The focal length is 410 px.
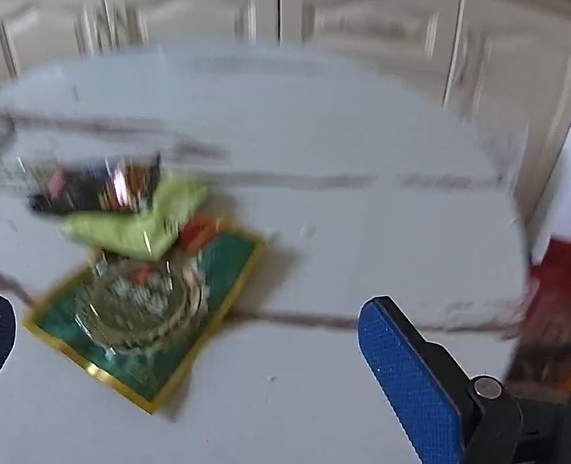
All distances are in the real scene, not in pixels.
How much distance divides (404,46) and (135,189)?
742 mm

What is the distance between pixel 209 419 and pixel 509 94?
955 mm

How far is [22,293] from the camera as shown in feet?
0.64

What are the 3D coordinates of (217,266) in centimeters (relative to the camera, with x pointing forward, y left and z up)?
(21.1, 3.5, -1.8)

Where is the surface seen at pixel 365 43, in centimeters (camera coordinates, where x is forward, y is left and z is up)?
(79.4, -18.4, 38.3)

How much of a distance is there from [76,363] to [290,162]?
0.650 ft

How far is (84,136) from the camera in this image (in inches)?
12.16

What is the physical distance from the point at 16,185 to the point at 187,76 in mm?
217

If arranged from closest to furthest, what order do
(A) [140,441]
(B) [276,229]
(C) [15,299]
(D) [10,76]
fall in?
(A) [140,441] < (C) [15,299] < (B) [276,229] < (D) [10,76]

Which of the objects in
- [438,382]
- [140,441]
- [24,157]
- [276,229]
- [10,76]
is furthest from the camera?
[10,76]

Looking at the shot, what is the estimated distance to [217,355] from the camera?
0.18m

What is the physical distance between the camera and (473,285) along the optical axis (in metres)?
0.22

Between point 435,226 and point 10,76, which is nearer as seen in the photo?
point 435,226

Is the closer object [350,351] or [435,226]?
[350,351]

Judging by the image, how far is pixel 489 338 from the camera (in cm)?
19.7

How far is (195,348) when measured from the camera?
0.18m

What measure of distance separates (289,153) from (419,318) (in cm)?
15.9

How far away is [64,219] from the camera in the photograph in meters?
0.24

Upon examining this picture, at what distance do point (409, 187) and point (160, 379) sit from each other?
0.21 meters

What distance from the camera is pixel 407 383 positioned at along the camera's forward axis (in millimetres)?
92

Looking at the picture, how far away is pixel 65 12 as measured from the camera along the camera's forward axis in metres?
0.76

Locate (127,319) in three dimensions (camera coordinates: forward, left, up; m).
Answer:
(0.184, 0.073, -0.043)

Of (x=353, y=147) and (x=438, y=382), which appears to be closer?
(x=438, y=382)
